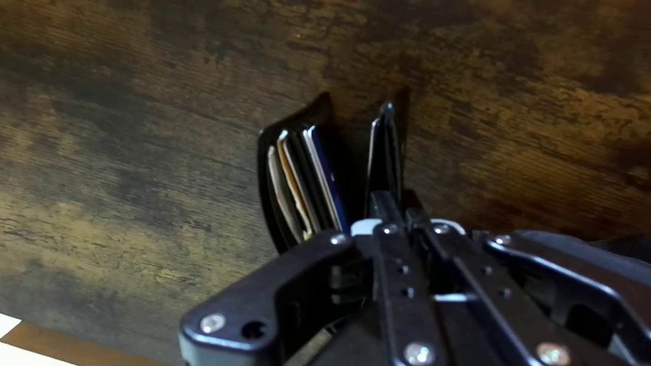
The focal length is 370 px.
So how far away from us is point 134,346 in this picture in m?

0.314 m.

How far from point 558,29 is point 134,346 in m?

0.378 m.

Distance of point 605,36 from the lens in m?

0.198 m.

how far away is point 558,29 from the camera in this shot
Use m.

0.199 m.

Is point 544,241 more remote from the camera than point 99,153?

Nope.

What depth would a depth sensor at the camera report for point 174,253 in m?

0.277 m.

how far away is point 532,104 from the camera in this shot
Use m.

0.214 m.

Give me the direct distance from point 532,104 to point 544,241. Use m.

0.078 m.

